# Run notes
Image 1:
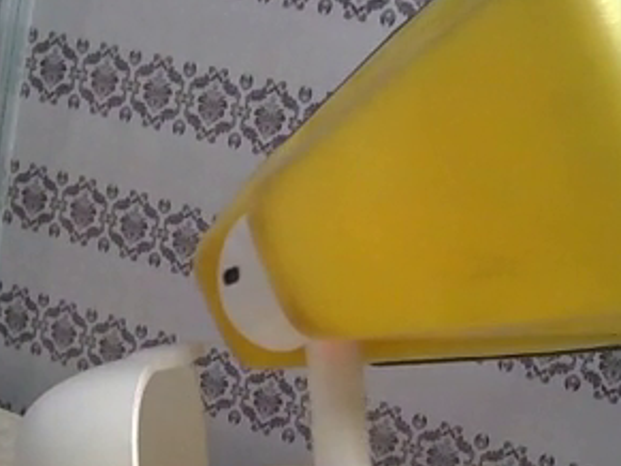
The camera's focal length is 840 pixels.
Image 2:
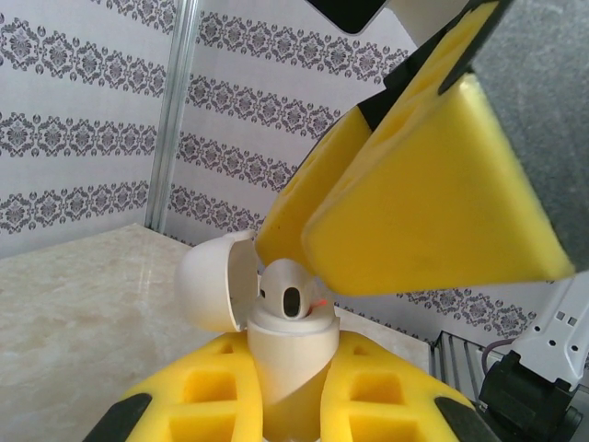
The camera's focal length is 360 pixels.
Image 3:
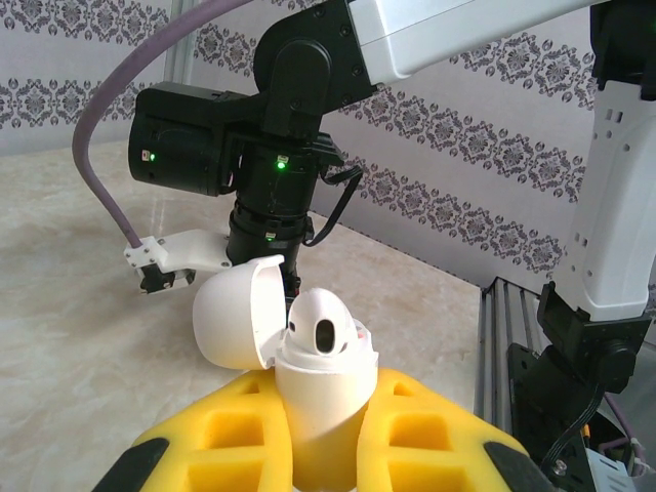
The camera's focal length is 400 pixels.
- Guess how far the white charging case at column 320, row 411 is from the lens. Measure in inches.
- 2.9 inches
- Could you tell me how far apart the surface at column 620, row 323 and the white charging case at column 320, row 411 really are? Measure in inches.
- 15.0 inches
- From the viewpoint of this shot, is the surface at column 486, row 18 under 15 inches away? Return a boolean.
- True
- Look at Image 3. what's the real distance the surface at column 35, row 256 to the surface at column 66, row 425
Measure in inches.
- 8.4 inches
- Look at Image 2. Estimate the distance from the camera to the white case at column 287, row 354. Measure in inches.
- 2.9 inches
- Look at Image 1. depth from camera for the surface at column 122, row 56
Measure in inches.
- 33.1 inches
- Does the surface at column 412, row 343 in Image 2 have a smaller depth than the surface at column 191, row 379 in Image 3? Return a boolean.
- False
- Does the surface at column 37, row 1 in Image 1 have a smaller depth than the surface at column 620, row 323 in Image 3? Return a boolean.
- False
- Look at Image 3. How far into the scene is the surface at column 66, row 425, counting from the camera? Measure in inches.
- 10.9 inches
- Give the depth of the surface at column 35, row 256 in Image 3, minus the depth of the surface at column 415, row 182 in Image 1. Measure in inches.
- 13.4 inches
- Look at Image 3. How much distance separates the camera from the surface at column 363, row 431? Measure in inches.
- 2.6 inches
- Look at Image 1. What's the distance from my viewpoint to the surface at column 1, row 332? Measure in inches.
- 35.8 inches
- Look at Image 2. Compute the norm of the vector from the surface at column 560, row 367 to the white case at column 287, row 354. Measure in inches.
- 16.7 inches
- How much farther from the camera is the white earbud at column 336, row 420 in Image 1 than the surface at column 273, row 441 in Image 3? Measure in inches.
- 0.9 inches
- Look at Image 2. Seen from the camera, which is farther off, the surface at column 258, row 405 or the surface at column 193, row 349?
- The surface at column 193, row 349
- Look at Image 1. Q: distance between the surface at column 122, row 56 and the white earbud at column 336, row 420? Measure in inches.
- 31.5 inches
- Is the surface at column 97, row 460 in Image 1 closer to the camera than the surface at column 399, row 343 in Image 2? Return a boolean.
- True
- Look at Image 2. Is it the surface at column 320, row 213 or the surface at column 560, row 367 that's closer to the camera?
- The surface at column 320, row 213
